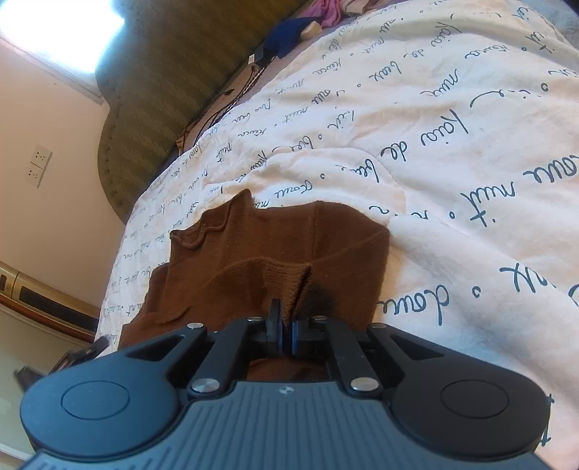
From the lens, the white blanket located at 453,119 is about 0.149 m away.
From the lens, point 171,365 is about 0.062 m away.
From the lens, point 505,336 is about 0.088 m away.
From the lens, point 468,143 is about 0.135 m away.
